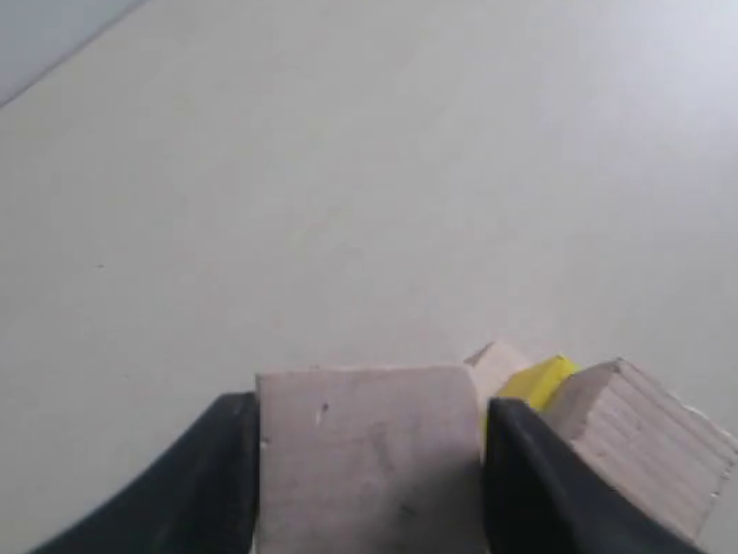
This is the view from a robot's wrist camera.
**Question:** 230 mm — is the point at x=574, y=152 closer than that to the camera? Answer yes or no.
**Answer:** No

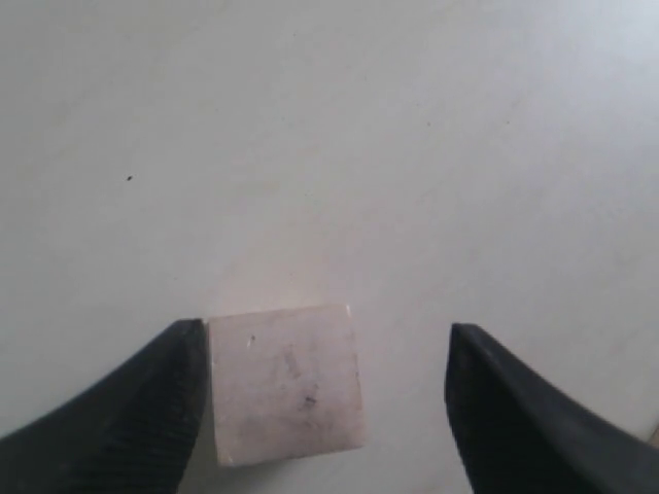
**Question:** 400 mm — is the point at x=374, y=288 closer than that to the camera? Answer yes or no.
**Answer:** Yes

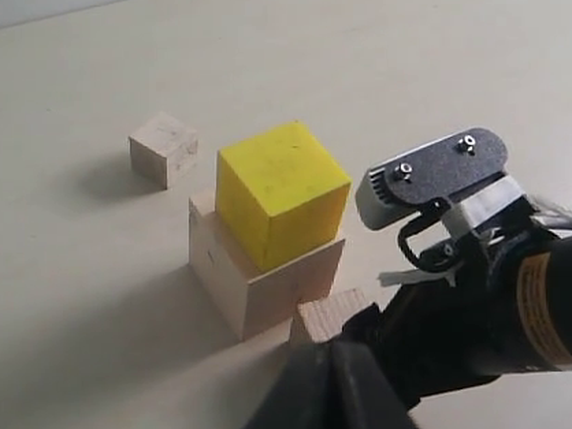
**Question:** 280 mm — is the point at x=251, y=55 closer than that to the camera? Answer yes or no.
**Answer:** No

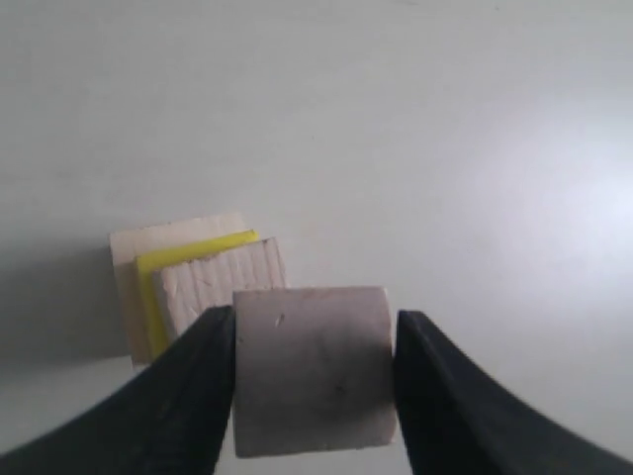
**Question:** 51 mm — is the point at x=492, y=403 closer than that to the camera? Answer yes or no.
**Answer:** No

